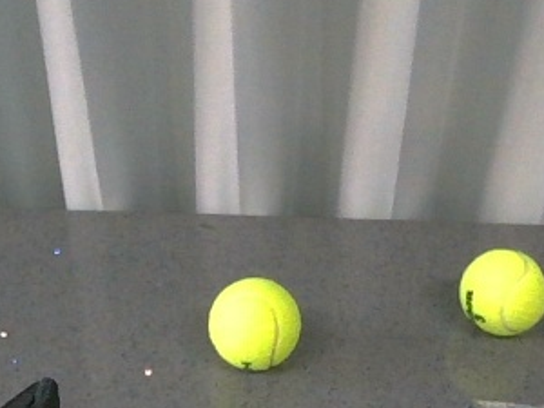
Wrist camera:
Q1. Width of the tennis ball @ (256, 321) greater than 2 inches?
A1. yes

Q2. Could you estimate how far the tennis ball @ (256, 321) is from the camera, in inches? No need to be exact. Spell it out.
A2. twenty inches

